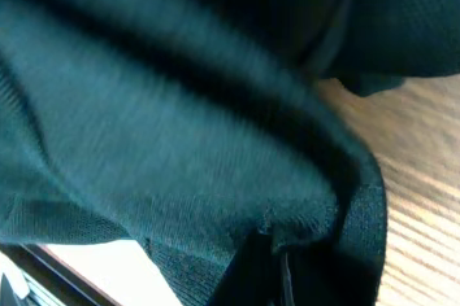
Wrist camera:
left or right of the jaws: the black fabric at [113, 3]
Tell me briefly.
The black fabric at [113, 3] lies to the gripper's left.
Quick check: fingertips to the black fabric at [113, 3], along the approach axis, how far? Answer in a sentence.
Only counting the approach direction, the black fabric at [113, 3] is forward of the fingertip plane by 32 mm.
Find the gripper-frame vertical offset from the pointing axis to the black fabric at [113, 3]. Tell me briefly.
Shift 48 mm up.
